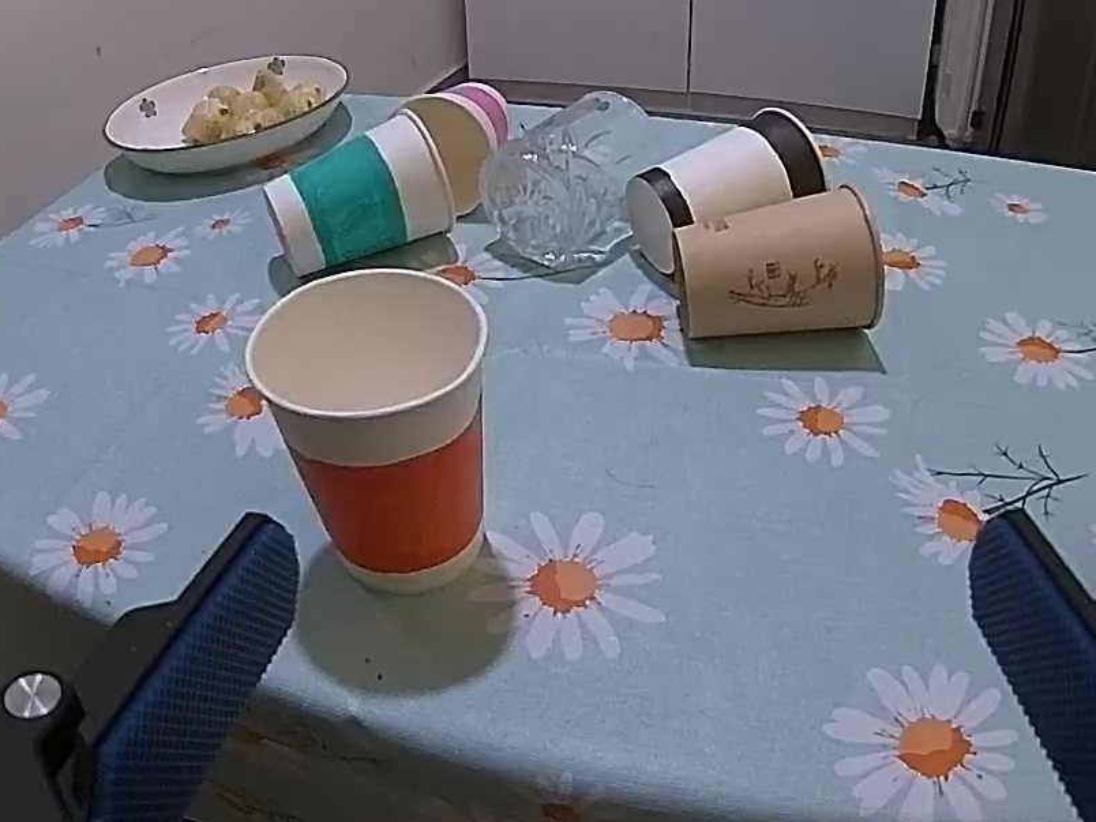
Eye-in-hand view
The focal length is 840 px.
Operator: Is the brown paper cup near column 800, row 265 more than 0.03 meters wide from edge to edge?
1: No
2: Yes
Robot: 2
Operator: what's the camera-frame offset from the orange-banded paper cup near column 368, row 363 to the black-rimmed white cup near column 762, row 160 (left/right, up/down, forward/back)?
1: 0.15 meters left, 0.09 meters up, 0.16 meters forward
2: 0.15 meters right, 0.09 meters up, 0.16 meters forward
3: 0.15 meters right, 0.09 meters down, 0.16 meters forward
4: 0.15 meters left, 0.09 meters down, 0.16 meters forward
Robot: 2
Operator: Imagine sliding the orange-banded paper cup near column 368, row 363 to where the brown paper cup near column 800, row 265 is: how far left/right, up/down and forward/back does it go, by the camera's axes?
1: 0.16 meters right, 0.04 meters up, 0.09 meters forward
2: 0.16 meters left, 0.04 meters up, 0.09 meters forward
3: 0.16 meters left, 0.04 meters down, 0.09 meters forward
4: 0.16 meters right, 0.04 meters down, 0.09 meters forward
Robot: 1
